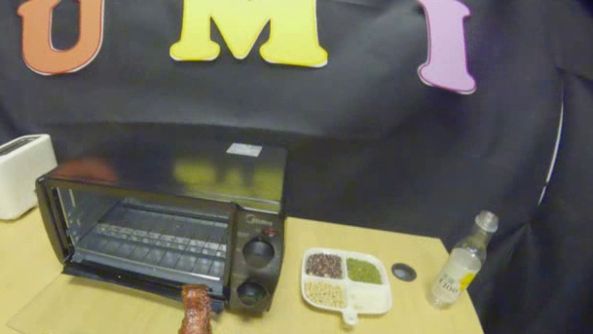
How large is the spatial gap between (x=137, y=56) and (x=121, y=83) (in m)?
0.089

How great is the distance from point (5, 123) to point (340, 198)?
1.031 metres

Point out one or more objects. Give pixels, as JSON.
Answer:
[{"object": "food", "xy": [196, 329]}]

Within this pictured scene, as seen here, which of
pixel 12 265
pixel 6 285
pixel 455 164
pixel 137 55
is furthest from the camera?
pixel 455 164

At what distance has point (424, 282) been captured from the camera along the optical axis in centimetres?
51.3

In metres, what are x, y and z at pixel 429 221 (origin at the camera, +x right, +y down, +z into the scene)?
(0.388, 0.151, 0.818)

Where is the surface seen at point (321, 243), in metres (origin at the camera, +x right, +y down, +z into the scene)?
(0.054, 0.167, 0.596)

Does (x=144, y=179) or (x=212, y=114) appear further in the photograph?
(x=212, y=114)

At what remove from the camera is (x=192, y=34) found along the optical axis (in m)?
0.645

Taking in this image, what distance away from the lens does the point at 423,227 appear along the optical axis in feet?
2.713

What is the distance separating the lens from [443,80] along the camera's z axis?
2.237 ft

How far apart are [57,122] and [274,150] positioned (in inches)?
24.84

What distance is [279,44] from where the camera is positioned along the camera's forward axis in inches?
26.23

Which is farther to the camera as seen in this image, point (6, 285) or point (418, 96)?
point (418, 96)

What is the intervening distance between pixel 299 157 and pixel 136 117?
41.1 centimetres

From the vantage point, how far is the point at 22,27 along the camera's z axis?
1.816 ft

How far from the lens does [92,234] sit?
43.4cm

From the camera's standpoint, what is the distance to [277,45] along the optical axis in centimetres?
66.7
